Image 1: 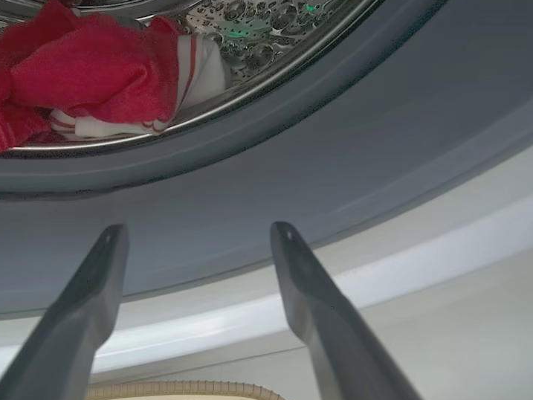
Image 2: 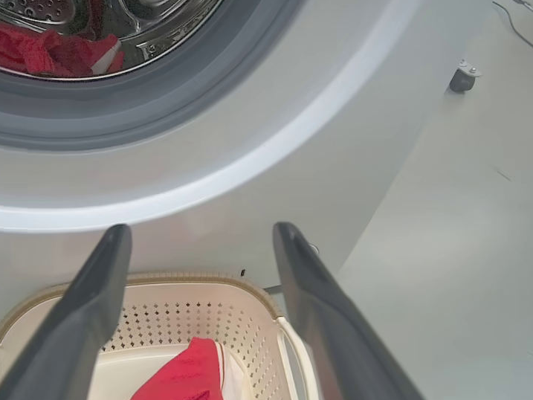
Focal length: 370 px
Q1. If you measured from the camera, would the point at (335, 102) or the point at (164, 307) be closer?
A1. the point at (335, 102)

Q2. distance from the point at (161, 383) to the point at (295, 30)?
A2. 29.7 cm

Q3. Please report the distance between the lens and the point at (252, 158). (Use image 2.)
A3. 29.8 cm

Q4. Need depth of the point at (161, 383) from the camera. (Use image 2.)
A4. 30.9 cm

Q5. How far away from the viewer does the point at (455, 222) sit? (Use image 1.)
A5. 16.4 cm

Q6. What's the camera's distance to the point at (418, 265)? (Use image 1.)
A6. 17.8 cm

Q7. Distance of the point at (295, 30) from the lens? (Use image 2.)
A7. 23.3 cm

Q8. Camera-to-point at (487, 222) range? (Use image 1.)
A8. 16.2 cm

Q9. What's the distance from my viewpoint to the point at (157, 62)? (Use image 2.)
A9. 26.0 cm

